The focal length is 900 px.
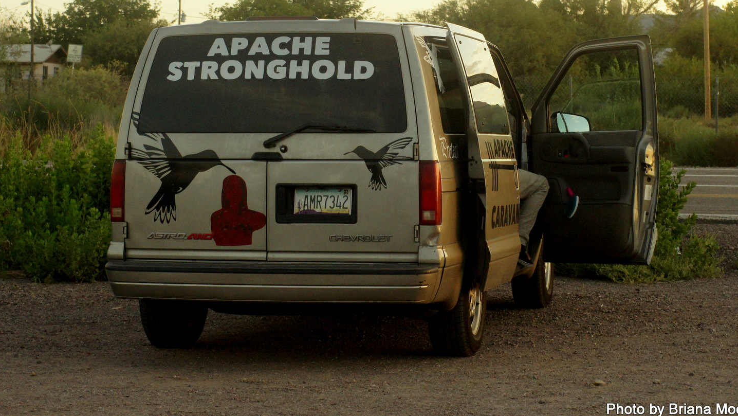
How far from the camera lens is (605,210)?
6.14 metres

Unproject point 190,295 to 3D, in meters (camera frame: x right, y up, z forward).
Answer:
(-0.94, -0.46, 4.77)

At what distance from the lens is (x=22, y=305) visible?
23.1ft

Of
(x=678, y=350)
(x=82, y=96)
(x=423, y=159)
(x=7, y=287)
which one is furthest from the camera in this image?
(x=82, y=96)

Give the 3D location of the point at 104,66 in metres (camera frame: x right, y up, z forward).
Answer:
(-18.26, 9.76, 62.24)

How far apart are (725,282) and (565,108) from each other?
2.81 meters

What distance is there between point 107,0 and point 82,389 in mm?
73341

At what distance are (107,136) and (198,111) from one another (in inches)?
308

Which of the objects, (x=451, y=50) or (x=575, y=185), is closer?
(x=451, y=50)

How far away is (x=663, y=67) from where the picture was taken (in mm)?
39241

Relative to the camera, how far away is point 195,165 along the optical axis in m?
4.74

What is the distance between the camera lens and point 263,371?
4.99 meters

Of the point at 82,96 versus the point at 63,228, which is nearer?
the point at 63,228

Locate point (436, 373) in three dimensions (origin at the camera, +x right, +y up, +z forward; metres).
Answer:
(0.37, -0.90, 4.90)

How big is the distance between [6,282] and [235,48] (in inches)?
170

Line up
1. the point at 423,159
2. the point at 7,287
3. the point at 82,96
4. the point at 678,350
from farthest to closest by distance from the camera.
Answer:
the point at 82,96
the point at 7,287
the point at 678,350
the point at 423,159

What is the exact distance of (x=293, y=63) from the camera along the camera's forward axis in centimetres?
477

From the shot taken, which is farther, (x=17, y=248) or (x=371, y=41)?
(x=17, y=248)

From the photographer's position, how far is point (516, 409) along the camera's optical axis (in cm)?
414

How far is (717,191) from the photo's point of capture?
1569 cm

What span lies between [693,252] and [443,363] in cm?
433

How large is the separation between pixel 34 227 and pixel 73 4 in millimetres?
72131

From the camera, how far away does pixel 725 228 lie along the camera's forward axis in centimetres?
1043
